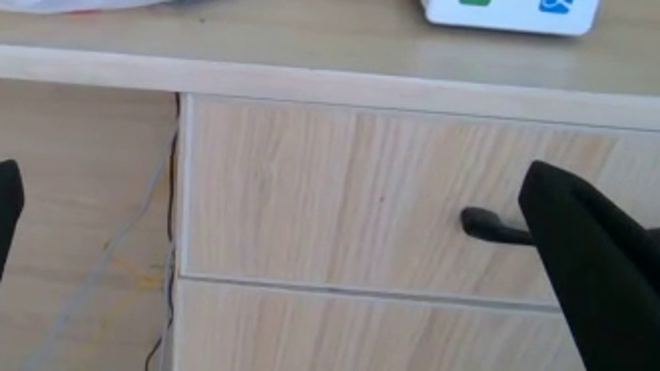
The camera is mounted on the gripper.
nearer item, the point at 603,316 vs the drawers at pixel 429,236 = The point at 603,316
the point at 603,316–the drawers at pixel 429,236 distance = 29.0cm
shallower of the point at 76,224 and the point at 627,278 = The point at 627,278
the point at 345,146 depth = 35.7cm
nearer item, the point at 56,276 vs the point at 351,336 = The point at 351,336
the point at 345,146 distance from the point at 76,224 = 68.6cm
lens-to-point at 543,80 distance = 35.7cm
